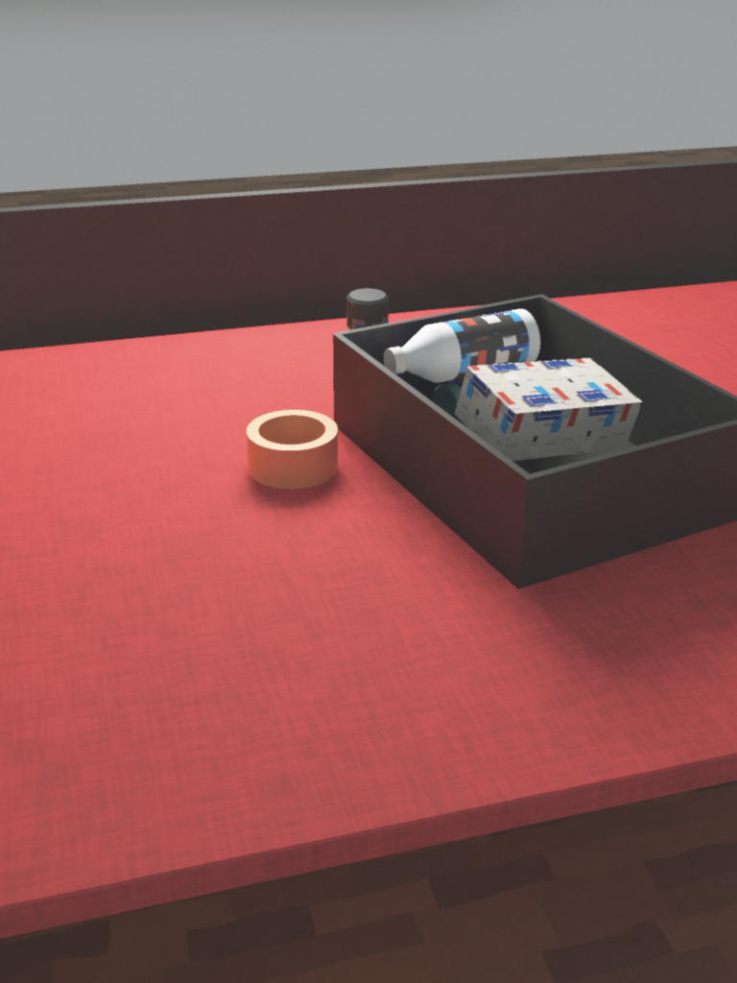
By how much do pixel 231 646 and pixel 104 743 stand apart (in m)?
0.15

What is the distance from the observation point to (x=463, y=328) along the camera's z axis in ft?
4.23

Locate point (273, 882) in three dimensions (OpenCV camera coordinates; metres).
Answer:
(-0.149, 0.618, 1.790)

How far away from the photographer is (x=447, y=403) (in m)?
1.32

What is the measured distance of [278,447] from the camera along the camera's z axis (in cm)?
123.5

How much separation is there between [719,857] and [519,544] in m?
1.04

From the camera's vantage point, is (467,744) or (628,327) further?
(628,327)

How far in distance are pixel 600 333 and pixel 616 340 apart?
3.0 centimetres

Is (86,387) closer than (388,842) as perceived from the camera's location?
No

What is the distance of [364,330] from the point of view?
134.4 centimetres

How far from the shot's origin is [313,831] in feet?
2.68

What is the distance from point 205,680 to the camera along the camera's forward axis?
96.4cm

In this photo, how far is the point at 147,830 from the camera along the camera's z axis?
2.676 ft

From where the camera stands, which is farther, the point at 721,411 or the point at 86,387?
the point at 86,387

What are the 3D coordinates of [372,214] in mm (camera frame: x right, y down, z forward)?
(7, -420, 1720)

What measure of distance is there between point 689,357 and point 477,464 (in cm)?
61.6

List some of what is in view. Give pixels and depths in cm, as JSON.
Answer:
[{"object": "bottle", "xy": [466, 346], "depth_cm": 128.4}]

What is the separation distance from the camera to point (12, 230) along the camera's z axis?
1.59 metres
